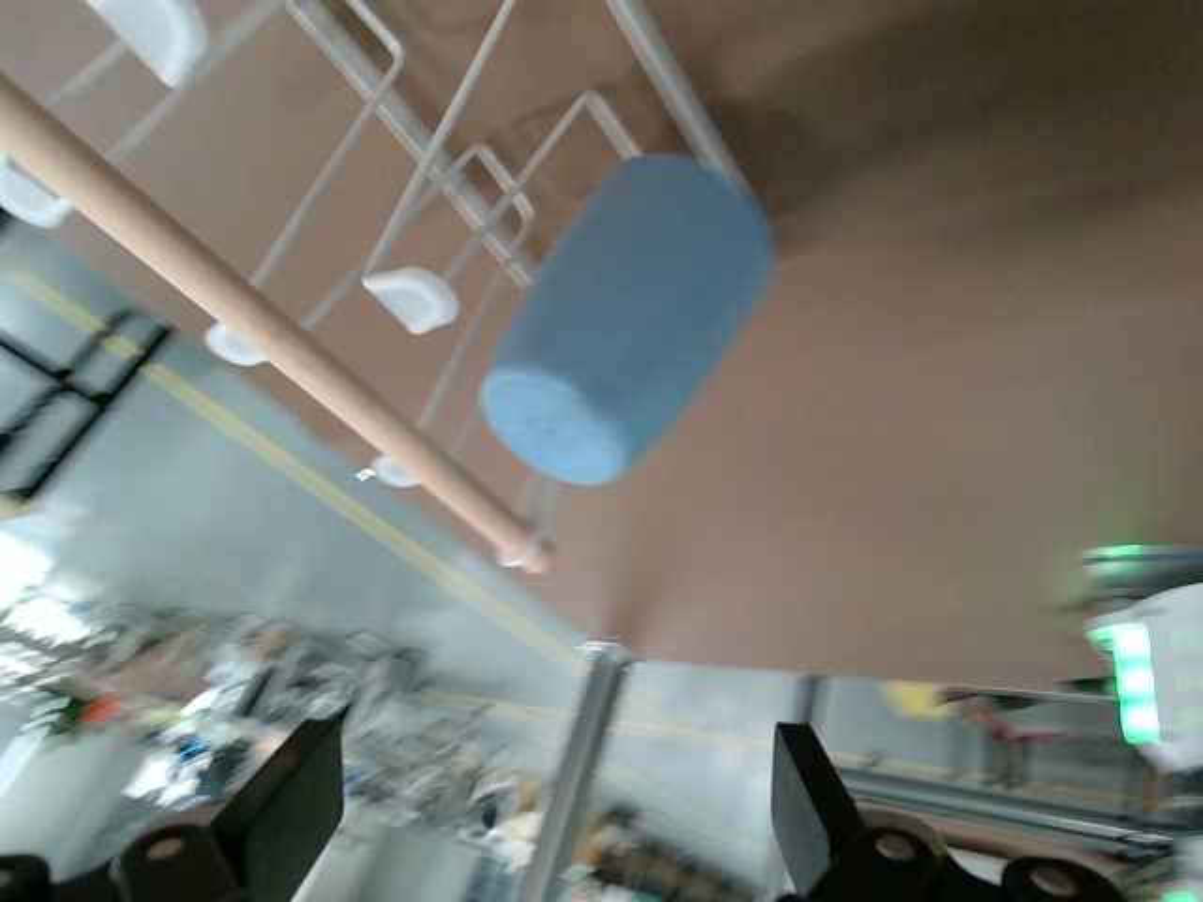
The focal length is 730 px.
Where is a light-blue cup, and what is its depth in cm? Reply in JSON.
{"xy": [658, 273], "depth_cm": 22.4}
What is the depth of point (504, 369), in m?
0.217
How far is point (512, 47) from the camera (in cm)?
29.2
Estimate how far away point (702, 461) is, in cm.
50.5
